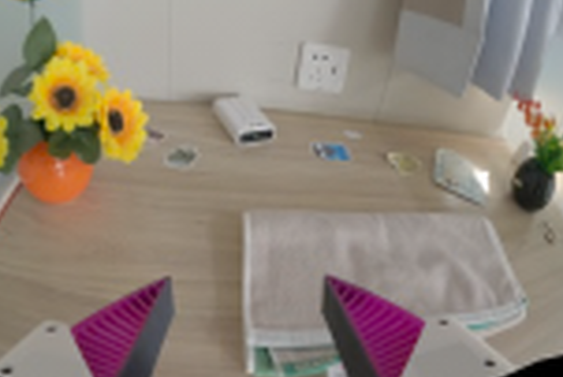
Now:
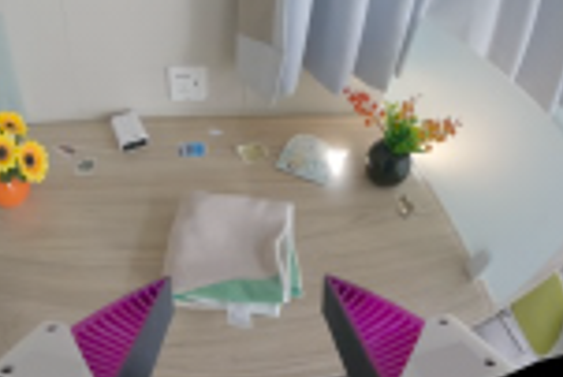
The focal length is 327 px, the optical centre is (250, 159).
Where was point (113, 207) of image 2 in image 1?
[238, 220]
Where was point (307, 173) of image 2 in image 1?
[466, 191]
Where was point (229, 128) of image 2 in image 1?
[367, 132]
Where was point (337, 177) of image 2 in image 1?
[490, 197]
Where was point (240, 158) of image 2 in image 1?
[393, 167]
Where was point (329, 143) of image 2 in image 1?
[472, 162]
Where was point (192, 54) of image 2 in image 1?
[336, 32]
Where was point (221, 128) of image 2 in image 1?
[358, 131]
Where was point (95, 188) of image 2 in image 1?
[202, 189]
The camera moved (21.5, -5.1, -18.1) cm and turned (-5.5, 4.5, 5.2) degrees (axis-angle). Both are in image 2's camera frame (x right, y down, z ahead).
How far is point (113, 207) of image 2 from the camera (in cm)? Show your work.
Match in image 1: (238, 220)
Lens distortion: too large to triangulate
Depth by eye ≈ 56.8 cm
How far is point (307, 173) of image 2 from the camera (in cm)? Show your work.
Match in image 1: (466, 191)
Lens distortion: too large to triangulate
Depth by eye ≈ 68.0 cm
